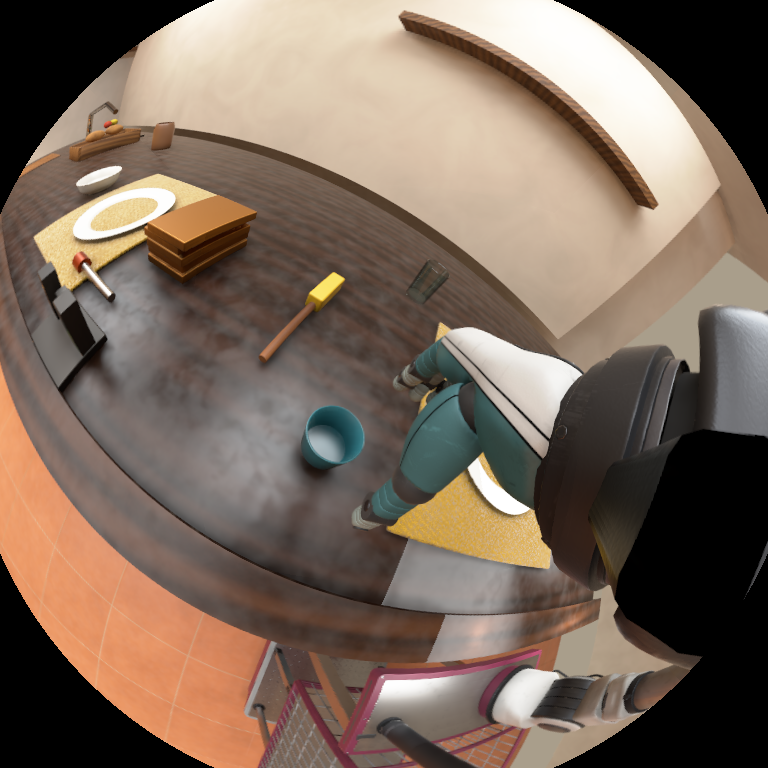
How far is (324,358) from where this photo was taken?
0.390 meters

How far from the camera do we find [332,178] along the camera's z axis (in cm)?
127.1

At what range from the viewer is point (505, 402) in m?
0.066

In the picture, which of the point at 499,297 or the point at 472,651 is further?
the point at 499,297

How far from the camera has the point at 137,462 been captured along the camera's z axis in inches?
7.06

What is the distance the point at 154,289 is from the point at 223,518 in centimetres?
37.6

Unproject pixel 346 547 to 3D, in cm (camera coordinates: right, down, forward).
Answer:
(-4.5, 19.8, 26.0)

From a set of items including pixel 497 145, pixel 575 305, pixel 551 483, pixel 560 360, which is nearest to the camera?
pixel 551 483

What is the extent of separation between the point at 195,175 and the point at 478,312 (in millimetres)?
1141

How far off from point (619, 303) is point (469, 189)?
55.91 inches

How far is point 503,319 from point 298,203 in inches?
34.18

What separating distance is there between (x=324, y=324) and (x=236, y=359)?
16.9 cm

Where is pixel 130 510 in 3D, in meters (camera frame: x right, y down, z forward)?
(-0.257, 0.128, 0.139)

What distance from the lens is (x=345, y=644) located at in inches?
6.75

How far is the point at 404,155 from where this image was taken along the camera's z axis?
2.696 feet

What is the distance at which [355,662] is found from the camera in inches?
23.52

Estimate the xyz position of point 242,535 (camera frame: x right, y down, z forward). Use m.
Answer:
(-0.154, 0.165, 0.211)

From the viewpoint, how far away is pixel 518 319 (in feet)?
3.435

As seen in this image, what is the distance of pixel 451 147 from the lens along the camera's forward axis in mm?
740

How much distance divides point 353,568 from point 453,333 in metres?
0.287

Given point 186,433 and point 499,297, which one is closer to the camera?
point 186,433

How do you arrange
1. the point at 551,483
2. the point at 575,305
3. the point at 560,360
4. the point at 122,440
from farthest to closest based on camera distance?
the point at 575,305, the point at 122,440, the point at 560,360, the point at 551,483

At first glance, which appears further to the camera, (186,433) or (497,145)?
(497,145)
